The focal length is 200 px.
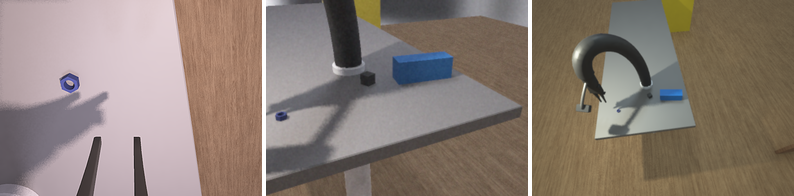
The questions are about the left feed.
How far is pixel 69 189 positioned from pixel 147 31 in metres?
0.303

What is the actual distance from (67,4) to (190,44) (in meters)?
1.035

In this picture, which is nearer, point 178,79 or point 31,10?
point 31,10

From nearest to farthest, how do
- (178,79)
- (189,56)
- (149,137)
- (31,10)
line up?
(31,10), (178,79), (149,137), (189,56)

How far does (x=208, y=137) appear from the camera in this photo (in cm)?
150.1

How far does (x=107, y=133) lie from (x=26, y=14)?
0.577 ft

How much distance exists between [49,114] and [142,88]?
0.130 metres

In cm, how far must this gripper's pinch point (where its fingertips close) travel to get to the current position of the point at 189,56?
110.9

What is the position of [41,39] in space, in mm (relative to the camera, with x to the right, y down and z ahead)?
(-98, -64, 222)

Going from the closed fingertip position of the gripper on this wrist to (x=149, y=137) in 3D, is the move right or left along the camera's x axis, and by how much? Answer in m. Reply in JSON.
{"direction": "right", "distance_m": 0.037}

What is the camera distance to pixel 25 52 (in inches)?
9.03

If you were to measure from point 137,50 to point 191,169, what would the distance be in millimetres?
222

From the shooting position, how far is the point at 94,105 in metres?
0.267

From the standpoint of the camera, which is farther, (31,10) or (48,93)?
(48,93)

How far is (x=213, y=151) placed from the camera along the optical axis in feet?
5.187

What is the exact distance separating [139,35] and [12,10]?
5.18 inches

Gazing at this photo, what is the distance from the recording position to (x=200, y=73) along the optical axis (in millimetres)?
1232

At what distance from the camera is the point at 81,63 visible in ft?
0.776

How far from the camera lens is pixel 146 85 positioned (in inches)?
9.93

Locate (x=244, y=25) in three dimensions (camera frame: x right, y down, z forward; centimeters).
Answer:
(60.5, -38.7, 108.6)

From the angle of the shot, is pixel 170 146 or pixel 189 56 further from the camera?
pixel 189 56

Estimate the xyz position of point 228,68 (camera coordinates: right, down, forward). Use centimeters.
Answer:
(58.4, -17.7, 121.5)

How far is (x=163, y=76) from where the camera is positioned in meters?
0.246

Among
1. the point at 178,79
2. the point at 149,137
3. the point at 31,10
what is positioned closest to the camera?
the point at 31,10

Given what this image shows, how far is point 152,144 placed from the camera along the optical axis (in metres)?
0.304

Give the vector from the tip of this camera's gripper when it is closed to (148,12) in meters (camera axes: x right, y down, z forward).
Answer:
(0.028, -0.119, 0.053)

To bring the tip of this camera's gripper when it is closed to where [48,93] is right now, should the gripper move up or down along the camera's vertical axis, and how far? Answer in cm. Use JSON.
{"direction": "up", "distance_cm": 3.7}
